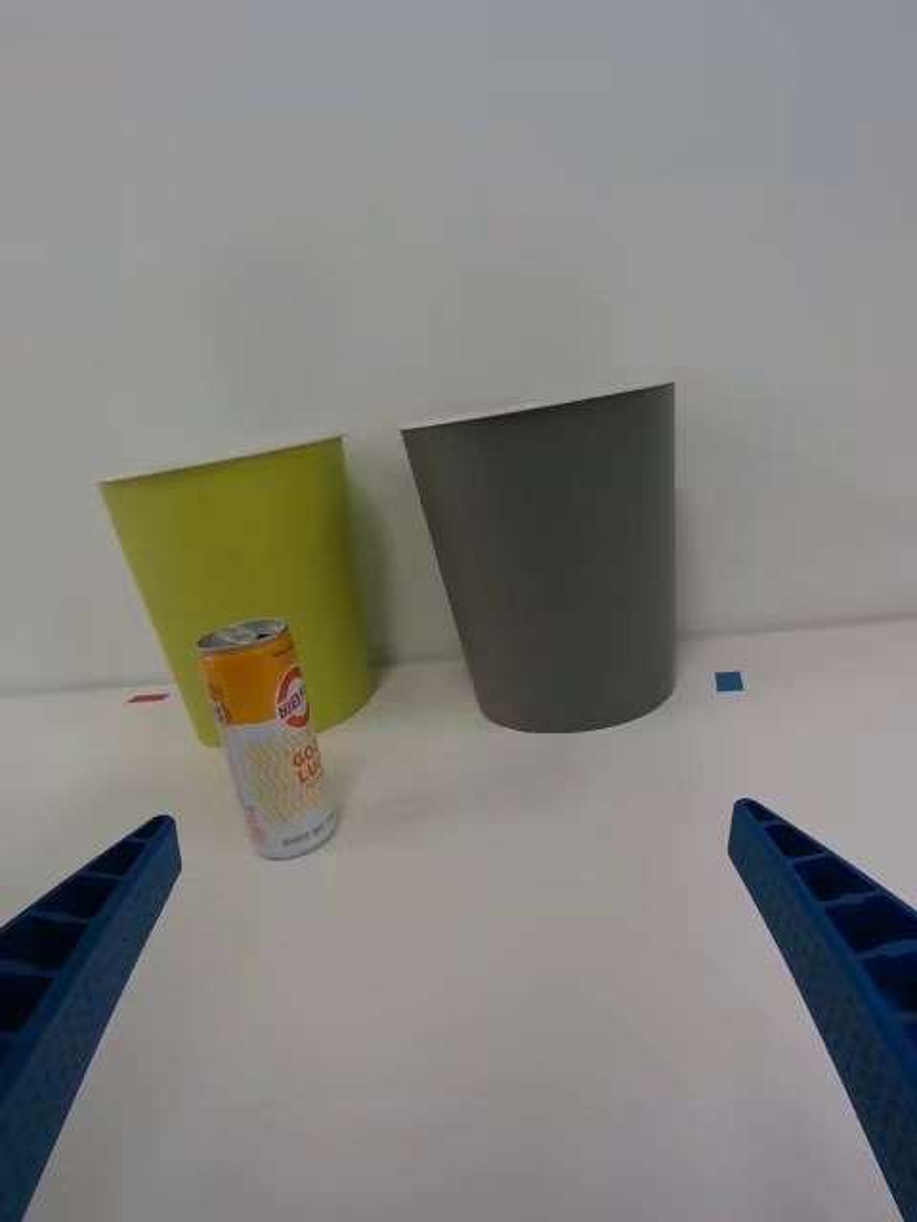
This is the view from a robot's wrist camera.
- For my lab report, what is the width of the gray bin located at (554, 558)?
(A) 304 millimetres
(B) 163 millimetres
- B
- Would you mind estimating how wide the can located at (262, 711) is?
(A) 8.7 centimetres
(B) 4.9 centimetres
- B
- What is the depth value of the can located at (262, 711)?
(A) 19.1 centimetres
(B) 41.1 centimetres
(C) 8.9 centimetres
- B
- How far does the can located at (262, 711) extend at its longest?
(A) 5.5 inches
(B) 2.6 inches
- A
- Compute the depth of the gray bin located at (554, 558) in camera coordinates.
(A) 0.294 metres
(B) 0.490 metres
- B
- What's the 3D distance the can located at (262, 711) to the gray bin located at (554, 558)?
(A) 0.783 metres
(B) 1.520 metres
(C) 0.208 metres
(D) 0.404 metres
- C
